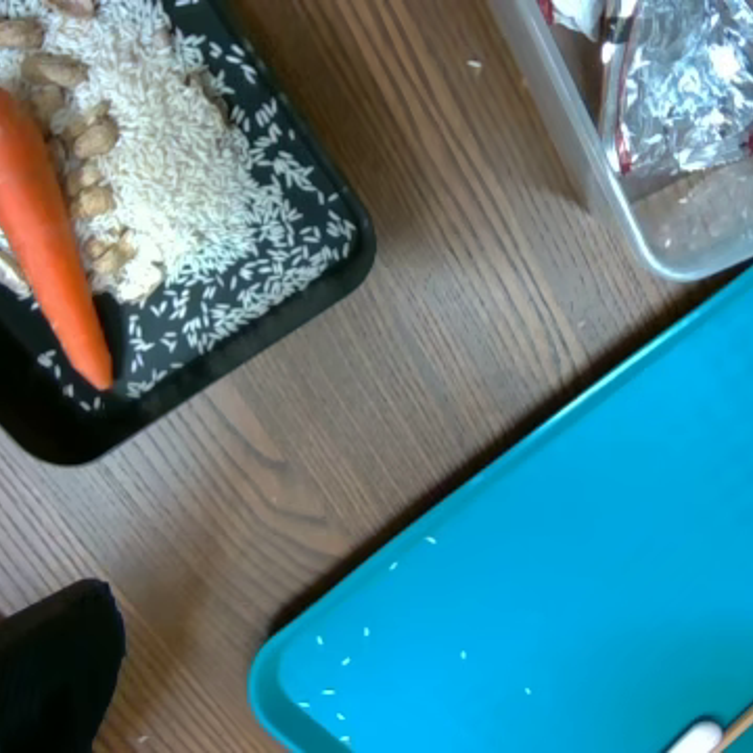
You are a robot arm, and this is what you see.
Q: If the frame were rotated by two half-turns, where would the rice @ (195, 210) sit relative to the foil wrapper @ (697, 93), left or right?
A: left
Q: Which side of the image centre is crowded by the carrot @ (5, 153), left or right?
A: left
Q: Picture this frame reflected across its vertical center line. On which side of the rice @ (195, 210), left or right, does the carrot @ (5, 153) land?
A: right
